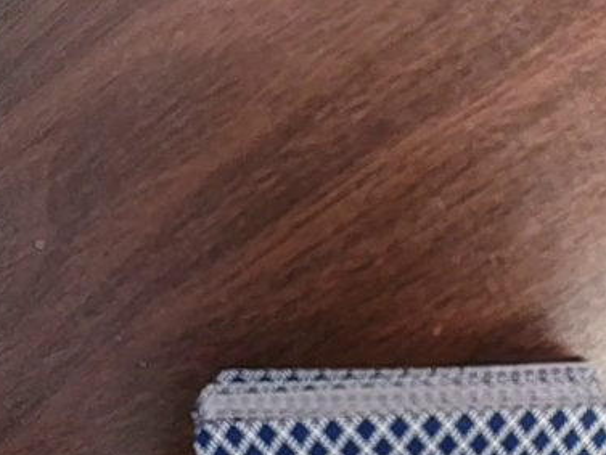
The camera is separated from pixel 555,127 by 0.07 m.
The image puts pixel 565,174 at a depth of 0.07 m.
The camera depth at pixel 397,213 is 0.08 m.
